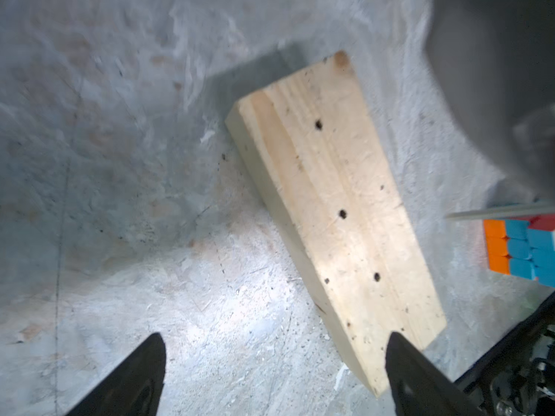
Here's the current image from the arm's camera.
Relative to where the gripper currently aims, the wooden block at (300, 126) lies 1 centimeter right and 6 centimeters up.
Seen from the camera, the wooden block at (300, 126) lies at a depth of 14 centimeters.
